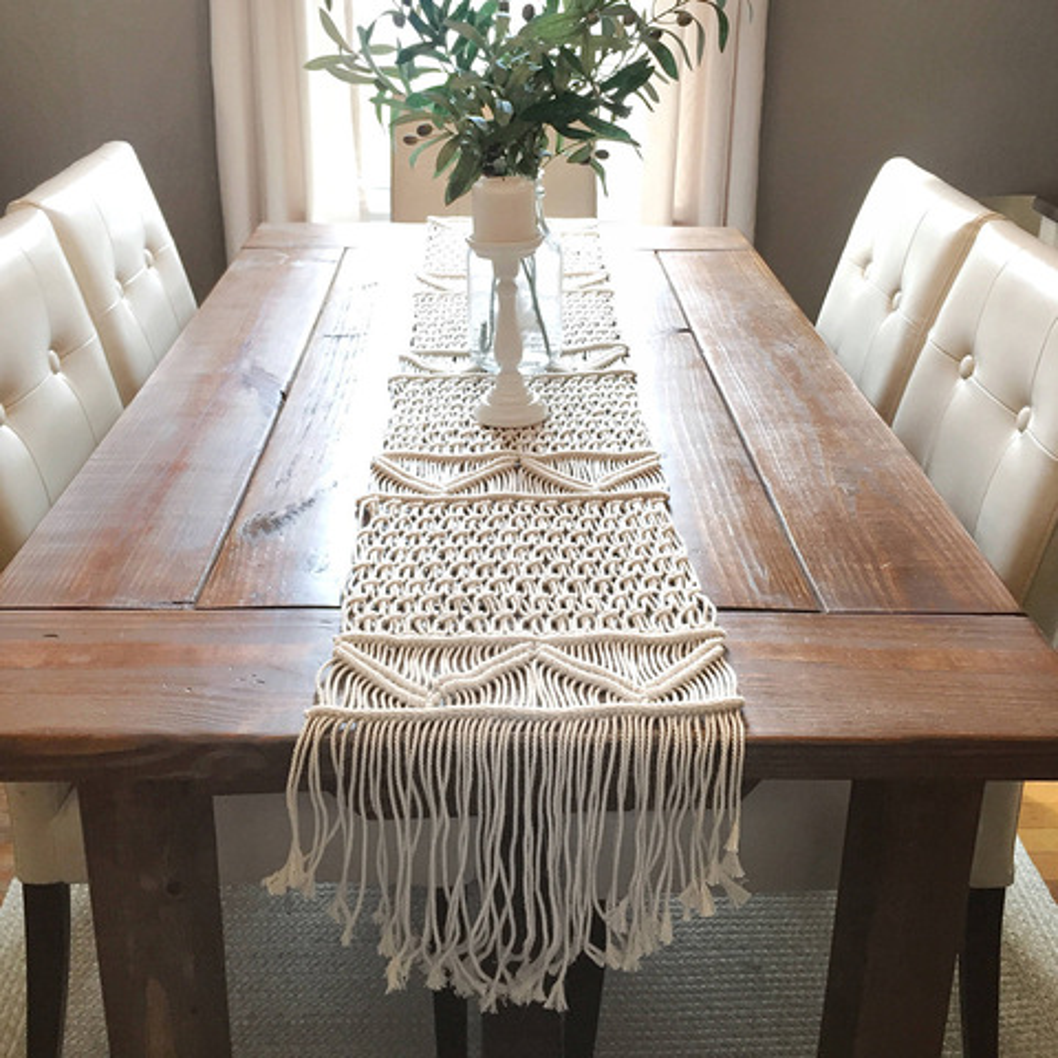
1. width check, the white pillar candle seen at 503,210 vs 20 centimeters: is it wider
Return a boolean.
false
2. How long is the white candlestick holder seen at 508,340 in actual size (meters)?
around 0.228 meters
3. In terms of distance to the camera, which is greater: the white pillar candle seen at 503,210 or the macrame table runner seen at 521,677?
the white pillar candle
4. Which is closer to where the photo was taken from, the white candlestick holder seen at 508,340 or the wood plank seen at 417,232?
the white candlestick holder
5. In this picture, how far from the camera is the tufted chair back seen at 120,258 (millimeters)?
around 3147 millimeters
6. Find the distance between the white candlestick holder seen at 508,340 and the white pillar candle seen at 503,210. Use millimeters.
around 179 millimeters
